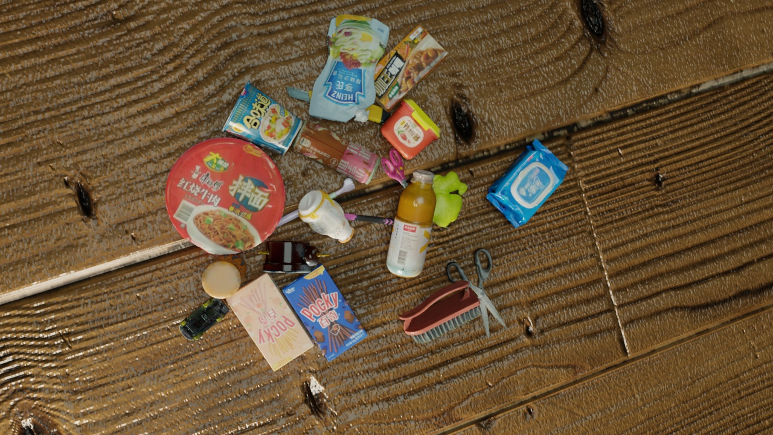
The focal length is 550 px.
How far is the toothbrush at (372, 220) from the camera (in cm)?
101.5
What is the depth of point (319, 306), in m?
0.983
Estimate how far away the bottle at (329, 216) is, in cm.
96.4
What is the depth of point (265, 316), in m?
0.967
